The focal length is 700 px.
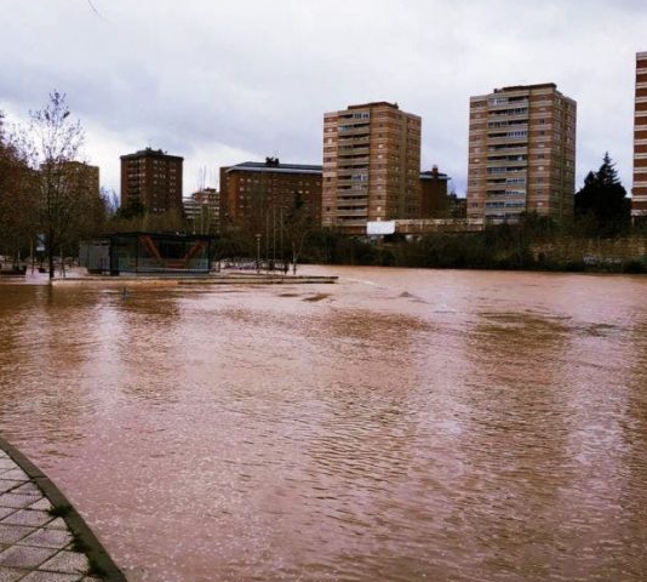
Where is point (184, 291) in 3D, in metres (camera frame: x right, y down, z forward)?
(-6.46, 0.03, 33.26)

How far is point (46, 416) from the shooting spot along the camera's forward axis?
8.09 meters

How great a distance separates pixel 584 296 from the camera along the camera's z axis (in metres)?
34.8

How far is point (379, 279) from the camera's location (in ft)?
180

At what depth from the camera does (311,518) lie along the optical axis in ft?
16.6

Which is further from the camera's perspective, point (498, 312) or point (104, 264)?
point (104, 264)

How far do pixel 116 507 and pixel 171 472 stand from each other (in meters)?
0.89

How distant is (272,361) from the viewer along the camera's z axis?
12.3m

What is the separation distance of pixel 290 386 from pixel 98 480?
14.8 ft

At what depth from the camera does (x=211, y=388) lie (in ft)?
32.2

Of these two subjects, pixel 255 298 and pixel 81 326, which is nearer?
pixel 81 326

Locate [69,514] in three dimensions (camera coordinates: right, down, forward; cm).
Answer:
(-159, 140, 454)

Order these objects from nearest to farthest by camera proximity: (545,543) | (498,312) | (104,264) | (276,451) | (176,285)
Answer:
(545,543), (276,451), (498,312), (176,285), (104,264)

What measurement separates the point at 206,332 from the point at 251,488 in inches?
439

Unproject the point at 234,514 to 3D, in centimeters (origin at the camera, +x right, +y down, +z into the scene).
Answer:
(-63, 160, 508)

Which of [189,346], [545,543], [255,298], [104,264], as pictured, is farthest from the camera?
[104,264]

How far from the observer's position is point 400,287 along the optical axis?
1656 inches

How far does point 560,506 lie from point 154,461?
3.48 m

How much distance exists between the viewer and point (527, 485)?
19.0ft

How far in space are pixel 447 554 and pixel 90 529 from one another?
223cm

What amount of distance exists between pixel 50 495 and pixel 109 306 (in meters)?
20.1

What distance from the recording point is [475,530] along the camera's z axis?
15.9 feet

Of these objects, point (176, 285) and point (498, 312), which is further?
point (176, 285)
